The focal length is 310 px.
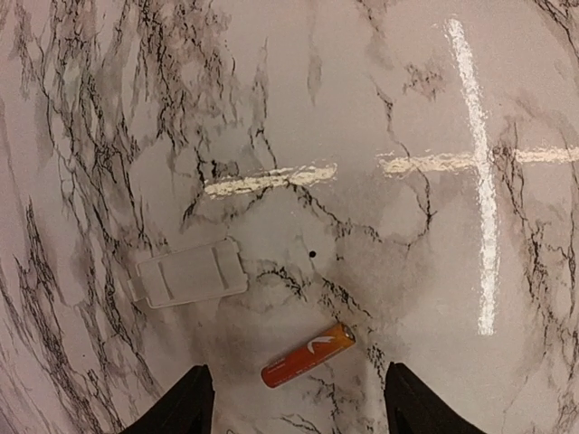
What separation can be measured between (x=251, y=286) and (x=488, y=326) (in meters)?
0.101

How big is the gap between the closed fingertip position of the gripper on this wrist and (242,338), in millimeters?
43

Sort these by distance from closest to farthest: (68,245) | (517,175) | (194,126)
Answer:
(517,175), (194,126), (68,245)

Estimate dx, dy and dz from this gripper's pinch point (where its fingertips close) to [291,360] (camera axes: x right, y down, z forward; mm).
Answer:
(-2, 3, 23)

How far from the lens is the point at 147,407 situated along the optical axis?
5.94 inches

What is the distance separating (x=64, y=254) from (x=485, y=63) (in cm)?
23.5

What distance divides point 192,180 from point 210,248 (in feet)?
0.097

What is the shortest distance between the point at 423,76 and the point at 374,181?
4.5 cm

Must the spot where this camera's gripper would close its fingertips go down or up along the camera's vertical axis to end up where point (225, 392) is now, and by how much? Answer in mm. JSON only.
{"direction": "down", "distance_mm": 32}

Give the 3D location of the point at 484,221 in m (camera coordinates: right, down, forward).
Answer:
(0.072, -0.001, 0.101)

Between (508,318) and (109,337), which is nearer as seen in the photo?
(508,318)

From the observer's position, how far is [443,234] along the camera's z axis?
0.105 meters

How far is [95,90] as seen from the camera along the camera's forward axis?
12.9 cm

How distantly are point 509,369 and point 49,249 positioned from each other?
0.868ft

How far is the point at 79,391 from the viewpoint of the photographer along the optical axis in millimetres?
169

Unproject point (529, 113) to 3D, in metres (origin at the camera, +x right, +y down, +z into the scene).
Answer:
(0.093, -0.043, 0.091)

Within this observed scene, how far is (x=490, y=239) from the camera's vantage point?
3.98 inches

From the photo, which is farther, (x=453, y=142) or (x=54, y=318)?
(x=54, y=318)

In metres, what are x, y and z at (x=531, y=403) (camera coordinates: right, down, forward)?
(0.119, 0.091, 0.103)

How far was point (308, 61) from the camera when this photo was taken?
0.350ft

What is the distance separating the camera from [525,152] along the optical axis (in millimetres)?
93

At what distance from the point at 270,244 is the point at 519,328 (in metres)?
0.114

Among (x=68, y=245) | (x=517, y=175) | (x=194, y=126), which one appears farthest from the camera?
(x=68, y=245)

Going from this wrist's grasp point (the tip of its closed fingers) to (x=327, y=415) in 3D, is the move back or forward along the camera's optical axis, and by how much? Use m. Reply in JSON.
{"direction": "forward", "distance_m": 0.032}

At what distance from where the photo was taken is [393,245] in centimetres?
11.0

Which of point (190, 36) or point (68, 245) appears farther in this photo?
point (68, 245)

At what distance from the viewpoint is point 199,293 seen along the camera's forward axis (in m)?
0.127
